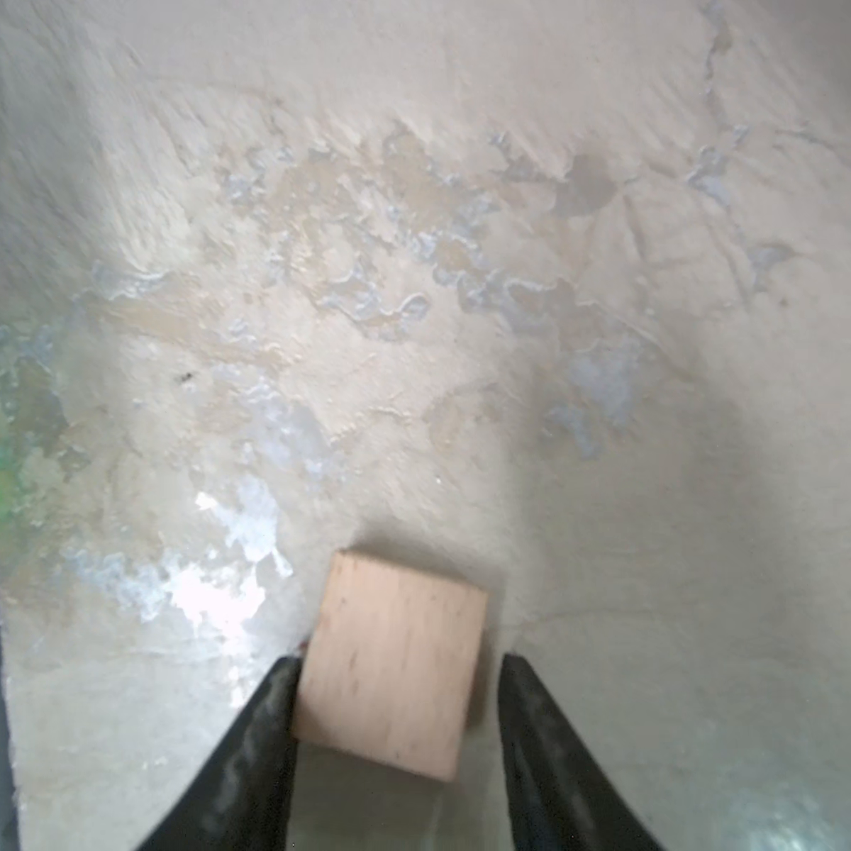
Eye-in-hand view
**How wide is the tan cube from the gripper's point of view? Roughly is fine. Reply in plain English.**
Somewhere near 3 centimetres.

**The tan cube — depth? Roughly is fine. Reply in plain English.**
The camera is 9 centimetres from the tan cube.

